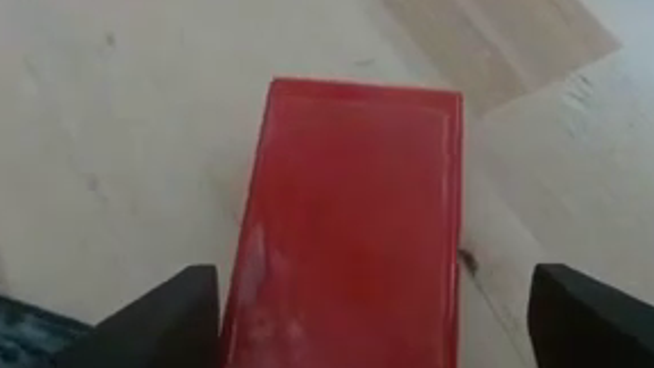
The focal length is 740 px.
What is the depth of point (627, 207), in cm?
11.5
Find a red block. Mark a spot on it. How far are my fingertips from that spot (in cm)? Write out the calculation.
Where the fingertips would meet: at (383, 299), depth ~ 11.0 cm
Red block: at (339, 332), depth ~ 9.2 cm
Ahead = object depth - fingertip depth = 9.2 - 11.0 = -1.8 cm
Right of the fingertips ~ -0.7 cm
Down from the fingertips ~ 0.1 cm
Distance = sqrt(ahead**2 + right**2 + down**2) = sqrt((-1.8)**2 + (-0.7)**2 + 0.1**2) = 1.9 cm
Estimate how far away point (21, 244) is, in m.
0.112
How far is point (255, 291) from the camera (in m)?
0.096
